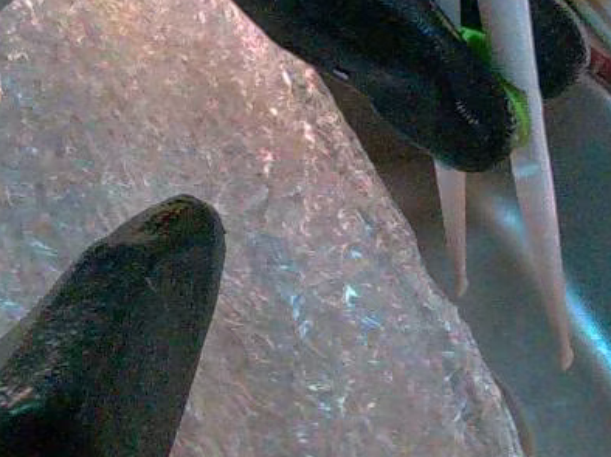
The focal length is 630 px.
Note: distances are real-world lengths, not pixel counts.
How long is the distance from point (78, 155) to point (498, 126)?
0.094 meters

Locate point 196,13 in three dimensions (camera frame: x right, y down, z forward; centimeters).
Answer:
(-3.4, -6.7, 19.3)

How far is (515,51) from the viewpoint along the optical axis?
0.092m

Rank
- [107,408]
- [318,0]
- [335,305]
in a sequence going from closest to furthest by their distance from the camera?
[107,408] < [318,0] < [335,305]

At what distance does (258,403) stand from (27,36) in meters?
0.107

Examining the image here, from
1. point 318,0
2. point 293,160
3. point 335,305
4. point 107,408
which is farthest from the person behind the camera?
point 293,160

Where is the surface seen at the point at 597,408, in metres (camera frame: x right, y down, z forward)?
(0.209, 0.129, 0.434)

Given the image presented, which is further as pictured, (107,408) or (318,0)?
(318,0)

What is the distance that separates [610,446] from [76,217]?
412mm

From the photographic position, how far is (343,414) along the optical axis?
131 millimetres

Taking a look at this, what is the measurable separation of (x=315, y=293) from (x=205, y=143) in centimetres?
4.9

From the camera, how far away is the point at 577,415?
0.423 meters

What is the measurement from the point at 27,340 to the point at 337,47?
57 millimetres

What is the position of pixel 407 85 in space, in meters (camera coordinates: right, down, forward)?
(0.015, -0.022, 0.092)

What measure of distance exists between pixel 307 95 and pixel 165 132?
51 millimetres

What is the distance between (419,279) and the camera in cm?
16.2

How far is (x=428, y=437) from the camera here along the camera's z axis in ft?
0.441

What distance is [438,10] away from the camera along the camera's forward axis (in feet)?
0.290

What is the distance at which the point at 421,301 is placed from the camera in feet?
0.515

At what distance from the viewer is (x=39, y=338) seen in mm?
65

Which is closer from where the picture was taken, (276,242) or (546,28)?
(546,28)

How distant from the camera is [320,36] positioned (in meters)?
0.092

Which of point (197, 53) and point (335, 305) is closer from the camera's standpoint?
point (335, 305)
